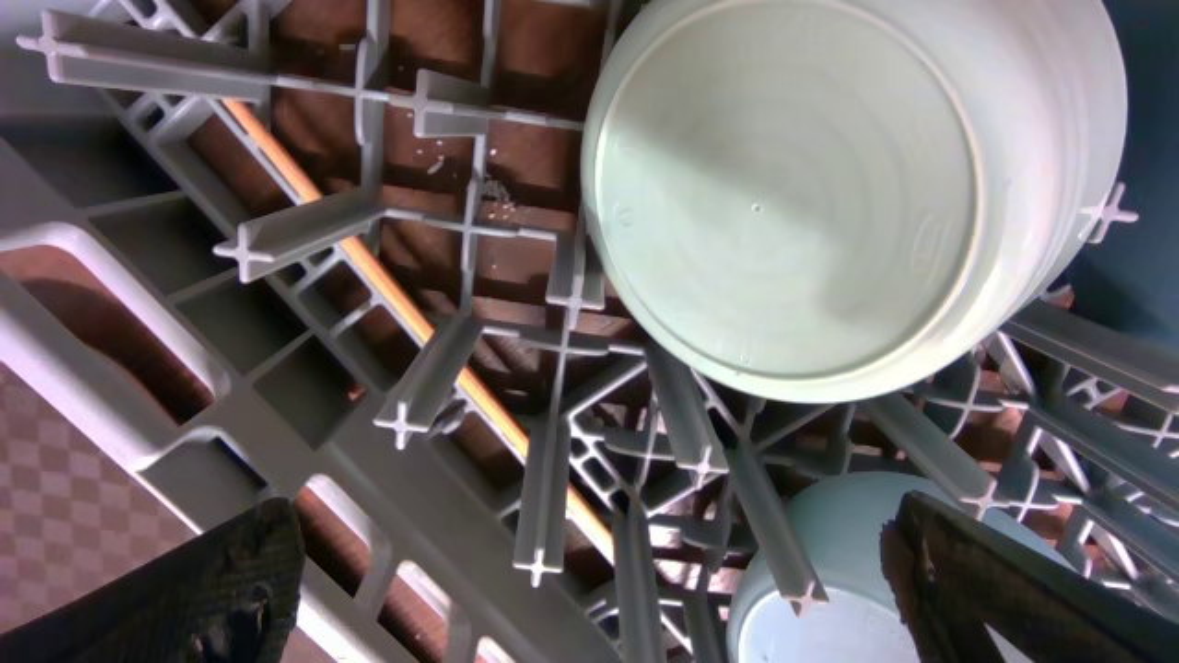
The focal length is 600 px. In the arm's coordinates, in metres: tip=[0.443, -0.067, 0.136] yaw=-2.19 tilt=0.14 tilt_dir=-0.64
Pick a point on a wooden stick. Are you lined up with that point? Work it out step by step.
Wooden stick: at (583, 516)
Spot straight below the gripper: (584, 323)
Gap right in the picture ~ -0.001 m
Gap up in the picture ~ -0.080 m
Picture right, in the arm's axes = (cos(yaw), sin(yaw)) = (cos(-2.19), sin(-2.19)) = (-0.580, -0.814)
Picture up, in the arm's axes = (-sin(yaw), cos(yaw)) = (0.814, -0.580)
Move = gap right * picture right + gap up * picture up = -0.001 * (-0.580, -0.814) + (-0.080) * (0.814, -0.580) = (-0.065, 0.047) m
Goal = tip + move = (0.443, -0.067) + (-0.065, 0.047) = (0.378, -0.020) m
Length of the move = sqrt((-0.065)**2 + 0.047**2) = 0.080 m
Lined up (within 0.02 m)? 0.080 >= 0.02, so no
